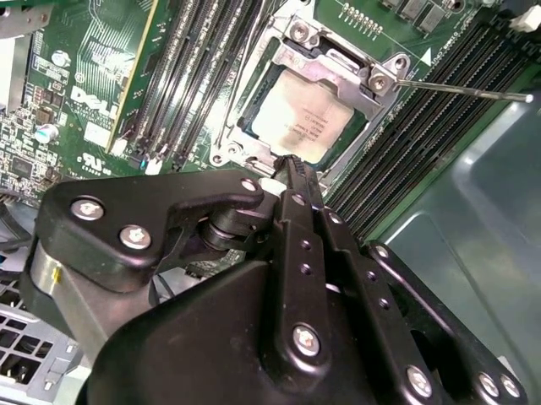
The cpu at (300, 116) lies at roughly 175 mm from the camera.
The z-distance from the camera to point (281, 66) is 165 mm.
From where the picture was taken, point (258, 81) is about 172 mm away.
